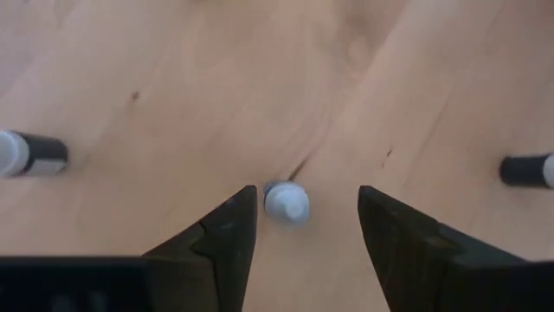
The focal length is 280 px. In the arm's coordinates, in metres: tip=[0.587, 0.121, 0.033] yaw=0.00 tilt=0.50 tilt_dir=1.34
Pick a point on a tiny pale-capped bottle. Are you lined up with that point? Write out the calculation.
Tiny pale-capped bottle: pixel (286, 201)
Where the gripper would land: (300, 202)
Gap right in the image ≈ -0.006 m
Gap up in the image ≈ 0.000 m
Image right, in the arm's axes = (cos(yaw), sin(yaw)) = (cos(0.00), sin(0.00)) = (1.000, 0.000)
Image up, in the arm's axes = (-sin(yaw), cos(yaw)) = (0.000, 1.000)
Move = gap right × image right + gap up × image up = -0.006 × (1.000, 0.000) + 0.000 × (0.000, 1.000) = (-0.006, 0.000) m
Goal = tip + move = (0.587, 0.121) + (-0.006, 0.000) = (0.581, 0.121) m
Length of the move = √((-0.006)² + 0.000²) = 0.006 m
Lined up (within 0.02 m)? 0.006 < 0.02, so yes
